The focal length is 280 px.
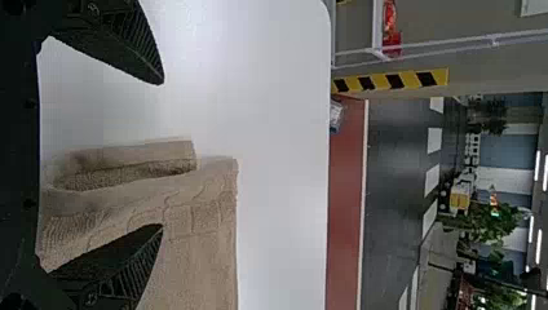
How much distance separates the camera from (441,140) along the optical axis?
7.430 meters

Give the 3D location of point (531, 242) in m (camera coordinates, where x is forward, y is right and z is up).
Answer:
(10.342, 9.605, -3.298)

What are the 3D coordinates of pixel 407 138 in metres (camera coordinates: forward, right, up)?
(4.514, 2.162, 0.243)

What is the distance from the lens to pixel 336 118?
2016 mm

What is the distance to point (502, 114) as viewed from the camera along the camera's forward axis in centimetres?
1197.3

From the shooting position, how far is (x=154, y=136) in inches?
9.21

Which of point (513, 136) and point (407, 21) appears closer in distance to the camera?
point (407, 21)

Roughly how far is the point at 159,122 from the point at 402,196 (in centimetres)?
478.1

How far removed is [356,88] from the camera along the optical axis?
203.0 centimetres

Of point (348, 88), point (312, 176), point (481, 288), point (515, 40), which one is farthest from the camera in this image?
point (481, 288)

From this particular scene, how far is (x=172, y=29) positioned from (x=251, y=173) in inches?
6.68

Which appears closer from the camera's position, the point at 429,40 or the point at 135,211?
the point at 135,211

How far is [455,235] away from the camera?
8481 millimetres

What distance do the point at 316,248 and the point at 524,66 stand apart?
1.674m

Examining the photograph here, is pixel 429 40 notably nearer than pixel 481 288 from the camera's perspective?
Yes

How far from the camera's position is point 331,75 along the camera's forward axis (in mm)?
2092

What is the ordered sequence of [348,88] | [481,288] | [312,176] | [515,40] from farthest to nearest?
1. [481,288]
2. [348,88]
3. [515,40]
4. [312,176]

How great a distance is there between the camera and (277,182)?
370 millimetres

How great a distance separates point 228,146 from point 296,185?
0.144 metres

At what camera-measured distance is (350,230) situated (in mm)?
2793

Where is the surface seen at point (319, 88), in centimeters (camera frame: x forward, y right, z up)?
(43.3, 7.1, 10.1)

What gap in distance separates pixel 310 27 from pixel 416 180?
5.611m

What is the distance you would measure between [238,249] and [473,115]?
15307 mm
